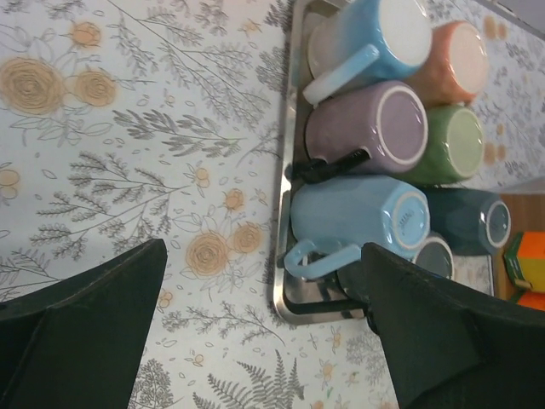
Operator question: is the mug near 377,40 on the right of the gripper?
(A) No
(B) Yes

B

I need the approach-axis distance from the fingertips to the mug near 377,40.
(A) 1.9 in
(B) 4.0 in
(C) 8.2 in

C

